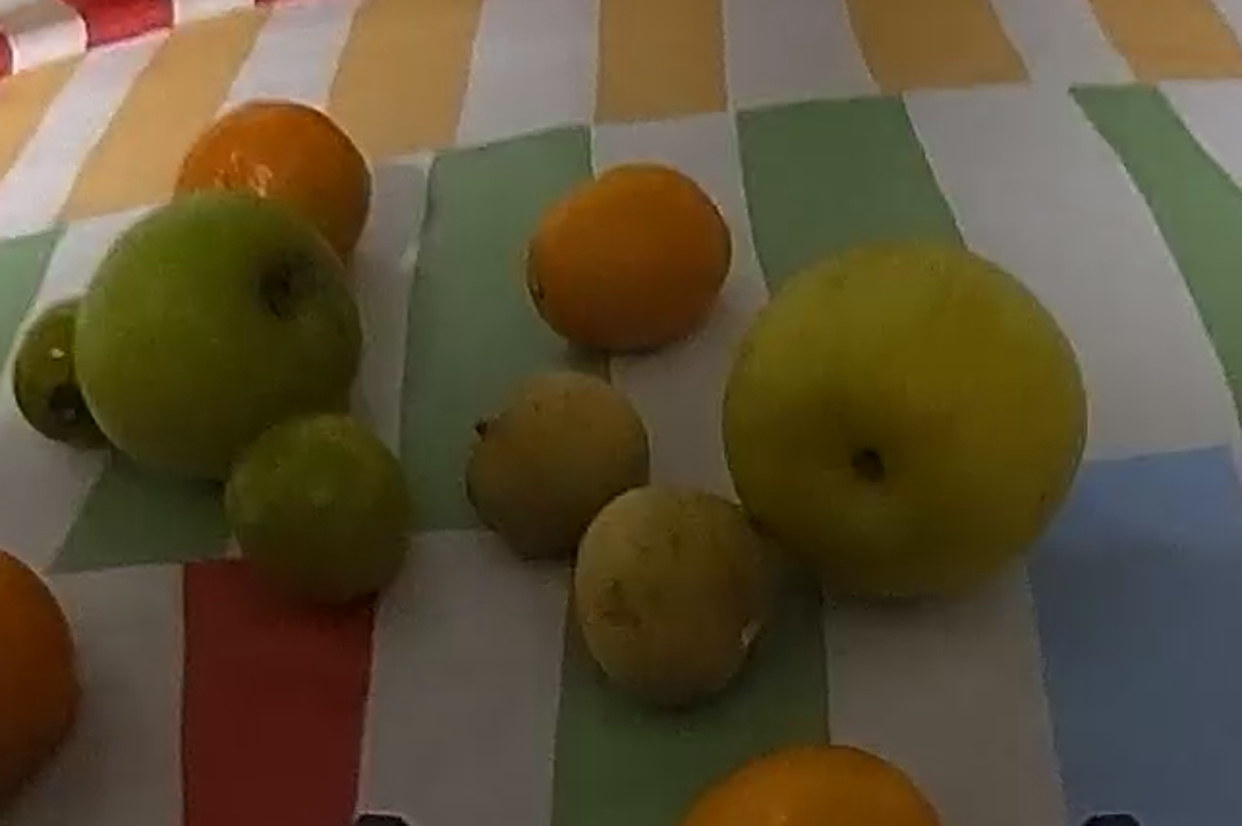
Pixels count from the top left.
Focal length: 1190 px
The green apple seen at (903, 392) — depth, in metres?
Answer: 0.146 metres
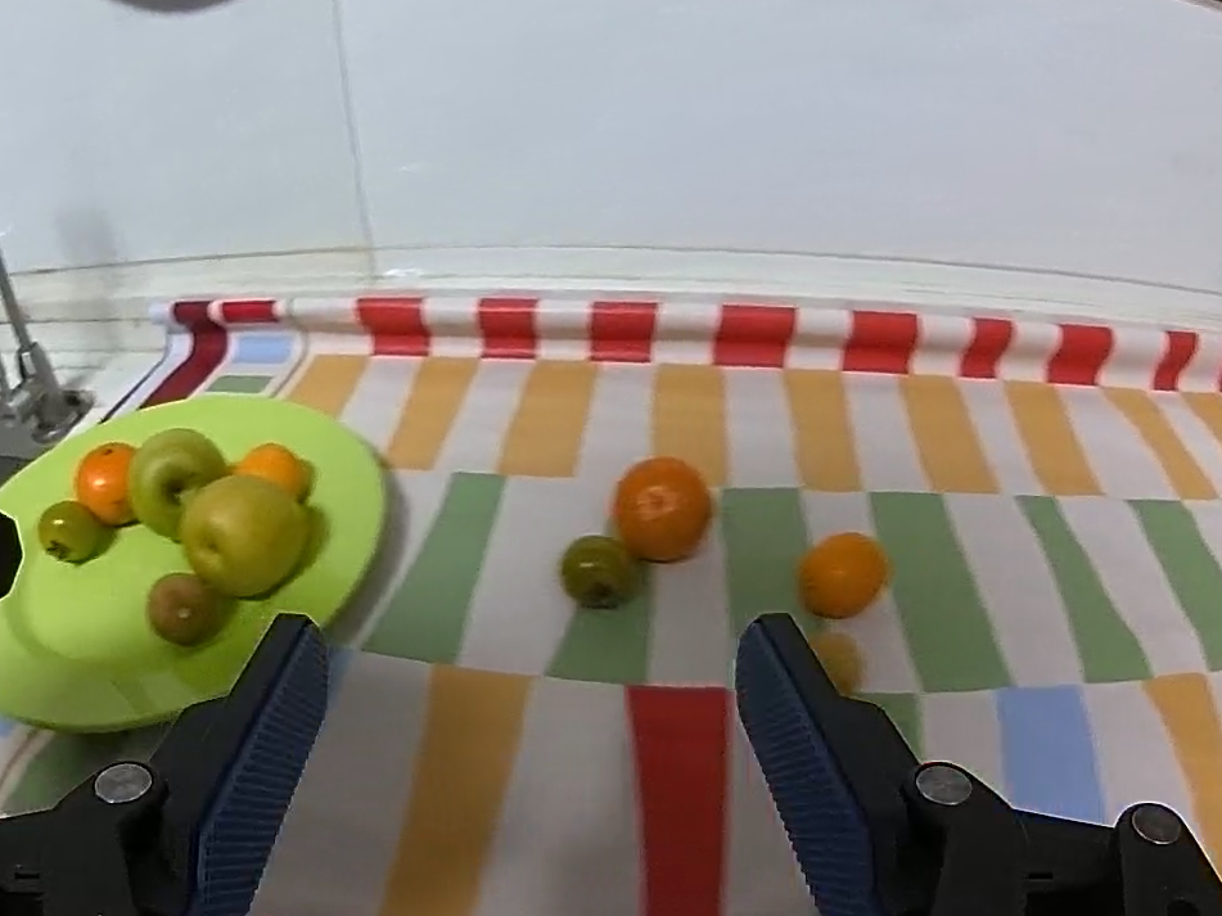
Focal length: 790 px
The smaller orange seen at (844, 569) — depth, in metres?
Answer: 0.275 metres
